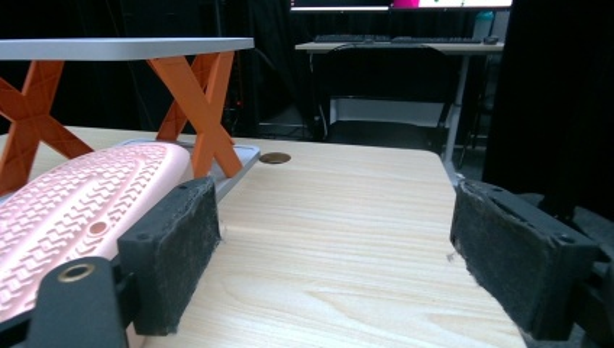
What's the range from the camera to the slipper at (80, 202)? Give it in cm. Answer in a sentence. -> I'd say 17.8 cm.
How far does the point at (142, 106) lie from the point of view of this shot? Give it in cm. Tell me briefly. -> Maybe 186.2 cm.
How far off is the point at (233, 224) from whoever took this picture? Give it in cm. Answer in a sentence. -> It's 32.5 cm away.
Distance of the point at (458, 263) from the lens? Give it in cm. Tell me briefly. -> Depth: 26.9 cm.
